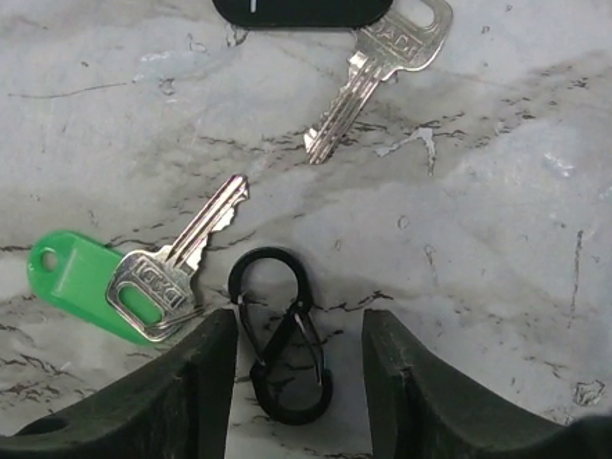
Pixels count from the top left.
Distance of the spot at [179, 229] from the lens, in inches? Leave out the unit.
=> 6.2
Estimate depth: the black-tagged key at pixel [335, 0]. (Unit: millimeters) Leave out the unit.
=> 143
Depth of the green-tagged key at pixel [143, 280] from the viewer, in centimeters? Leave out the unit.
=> 15.8
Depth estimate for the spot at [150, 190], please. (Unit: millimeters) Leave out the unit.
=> 157
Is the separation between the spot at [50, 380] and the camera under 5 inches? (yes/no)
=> no
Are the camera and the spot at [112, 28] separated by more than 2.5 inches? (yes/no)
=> yes
